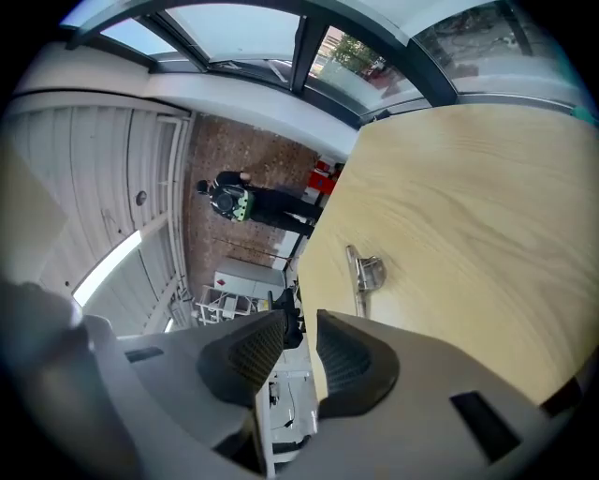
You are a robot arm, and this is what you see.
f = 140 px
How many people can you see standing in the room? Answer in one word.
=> One
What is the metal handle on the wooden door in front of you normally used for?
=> It is used to open and close the door.
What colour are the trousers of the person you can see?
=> Black or very dark
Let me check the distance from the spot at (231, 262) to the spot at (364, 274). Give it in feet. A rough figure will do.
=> Around 11 feet.
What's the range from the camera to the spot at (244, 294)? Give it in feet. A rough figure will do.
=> Around 10 feet.
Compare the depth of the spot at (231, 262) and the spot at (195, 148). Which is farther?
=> The spot at (231, 262).
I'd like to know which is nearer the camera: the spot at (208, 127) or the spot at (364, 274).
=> The spot at (364, 274).
